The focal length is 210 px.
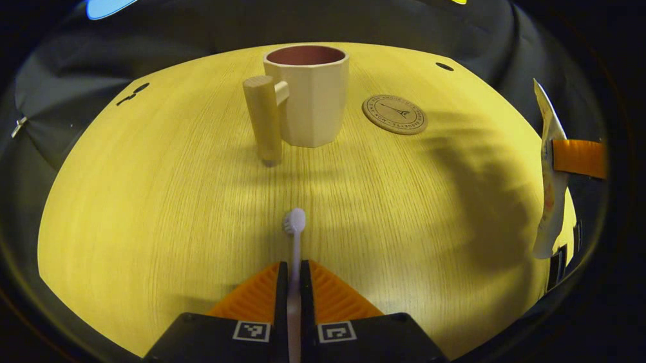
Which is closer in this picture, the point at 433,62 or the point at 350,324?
the point at 350,324

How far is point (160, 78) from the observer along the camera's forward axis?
35.6 cm

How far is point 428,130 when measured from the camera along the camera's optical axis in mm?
247

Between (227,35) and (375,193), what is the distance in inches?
21.95

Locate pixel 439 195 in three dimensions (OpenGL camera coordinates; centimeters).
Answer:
(12.1, -1.6, -18.9)

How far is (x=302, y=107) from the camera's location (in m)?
0.165

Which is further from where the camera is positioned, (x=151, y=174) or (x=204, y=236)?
(x=151, y=174)

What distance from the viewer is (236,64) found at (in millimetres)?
360

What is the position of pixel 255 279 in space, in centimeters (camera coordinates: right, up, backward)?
(-4.0, -7.0, -11.0)

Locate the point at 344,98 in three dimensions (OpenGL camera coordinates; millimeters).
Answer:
(23, 91, -185)

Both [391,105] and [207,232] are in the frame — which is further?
[391,105]

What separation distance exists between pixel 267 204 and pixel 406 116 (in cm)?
22.0

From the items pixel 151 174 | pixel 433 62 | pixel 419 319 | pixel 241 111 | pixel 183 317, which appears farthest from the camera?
pixel 433 62

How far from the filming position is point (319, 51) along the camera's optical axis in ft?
0.558

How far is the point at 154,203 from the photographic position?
168 mm

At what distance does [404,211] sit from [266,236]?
12.4cm

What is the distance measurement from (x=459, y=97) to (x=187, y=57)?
0.693 metres

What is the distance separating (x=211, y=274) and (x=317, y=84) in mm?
195

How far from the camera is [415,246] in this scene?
15.9 centimetres

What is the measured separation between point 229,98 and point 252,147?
5.52 inches

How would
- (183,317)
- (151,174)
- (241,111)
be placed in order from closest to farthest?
1. (183,317)
2. (151,174)
3. (241,111)

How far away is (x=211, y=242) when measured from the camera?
0.499 feet

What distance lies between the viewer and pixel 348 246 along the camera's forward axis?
15.8 cm
